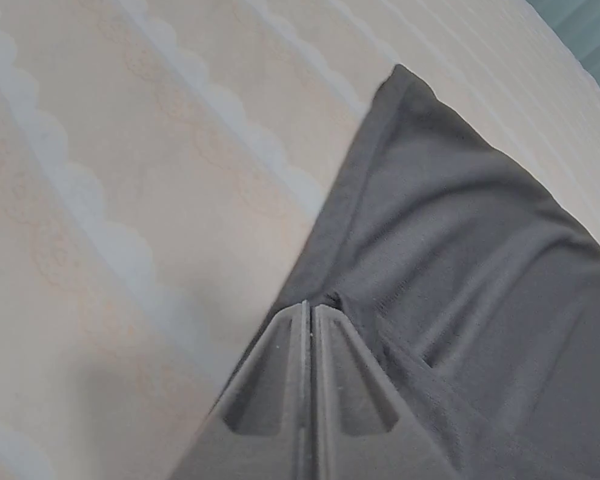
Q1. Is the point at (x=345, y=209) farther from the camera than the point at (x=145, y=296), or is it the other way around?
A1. That would be the point at (x=345, y=209).

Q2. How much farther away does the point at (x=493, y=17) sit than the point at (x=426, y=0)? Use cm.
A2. The point at (x=493, y=17) is farther by 11.7 cm.

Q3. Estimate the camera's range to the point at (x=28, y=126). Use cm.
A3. Approximately 9.9 cm.

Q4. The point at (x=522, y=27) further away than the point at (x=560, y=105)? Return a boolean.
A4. true

